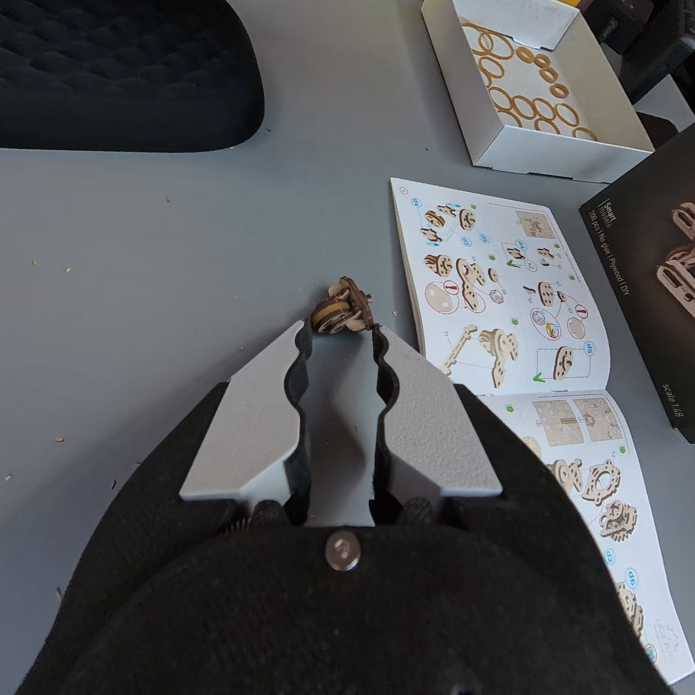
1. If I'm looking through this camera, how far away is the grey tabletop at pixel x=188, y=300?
I'd say 0.143 metres.
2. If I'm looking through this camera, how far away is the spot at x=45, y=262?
I'd say 0.131 metres.
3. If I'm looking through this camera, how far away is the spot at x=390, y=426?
I'd say 0.079 metres.
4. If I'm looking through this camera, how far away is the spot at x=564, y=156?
I'd say 0.236 metres.
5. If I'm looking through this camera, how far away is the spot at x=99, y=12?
I'd say 0.153 metres.
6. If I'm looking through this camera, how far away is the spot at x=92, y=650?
I'd say 0.040 metres.
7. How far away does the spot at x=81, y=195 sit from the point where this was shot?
Depth: 0.143 metres.
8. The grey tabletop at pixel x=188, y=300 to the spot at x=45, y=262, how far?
Approximately 0.060 metres.
